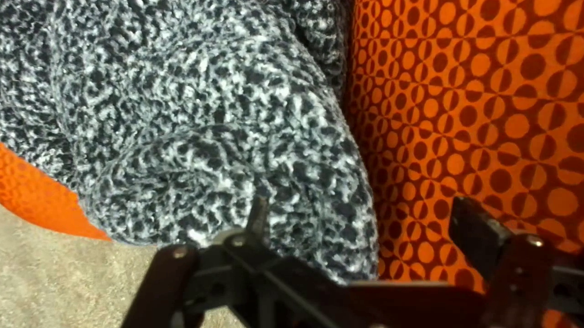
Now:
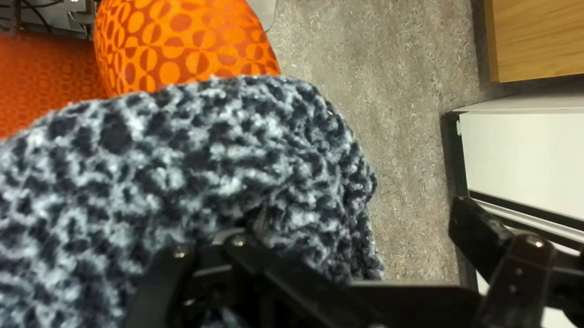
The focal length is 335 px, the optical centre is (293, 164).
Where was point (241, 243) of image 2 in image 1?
on the gripper
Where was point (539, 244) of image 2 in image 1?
on the gripper
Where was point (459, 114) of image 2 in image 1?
out of view
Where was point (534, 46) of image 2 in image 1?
out of view
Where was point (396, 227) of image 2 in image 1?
hidden
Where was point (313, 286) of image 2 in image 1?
on the gripper
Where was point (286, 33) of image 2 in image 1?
out of view
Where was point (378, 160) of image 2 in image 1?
hidden
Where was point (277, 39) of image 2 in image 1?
out of view
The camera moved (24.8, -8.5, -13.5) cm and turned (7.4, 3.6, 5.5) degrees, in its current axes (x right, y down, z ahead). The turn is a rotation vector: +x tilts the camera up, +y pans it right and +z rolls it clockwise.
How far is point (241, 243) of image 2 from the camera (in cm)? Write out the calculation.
Same point in image 1: it moves with the camera, so can't triangulate
Estimated depth ~ 11.3 cm
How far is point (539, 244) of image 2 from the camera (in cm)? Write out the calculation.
Same point in image 1: it moves with the camera, so can't triangulate
Estimated depth ~ 11.2 cm
